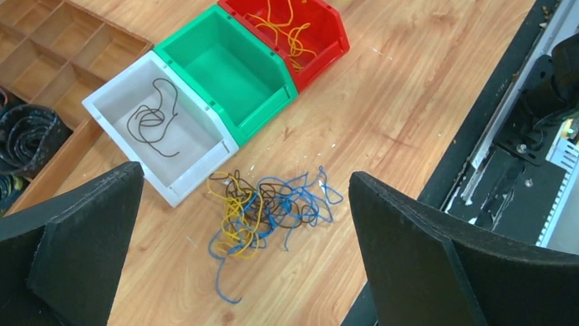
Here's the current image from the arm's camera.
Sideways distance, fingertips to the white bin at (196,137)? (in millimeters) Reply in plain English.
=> The lateral move that lines the hand up with the white bin at (196,137) is 78mm to the left.
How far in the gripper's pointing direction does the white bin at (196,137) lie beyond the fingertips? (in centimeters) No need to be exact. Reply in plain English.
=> The approach-axis offset between the TCP and the white bin at (196,137) is 25cm.
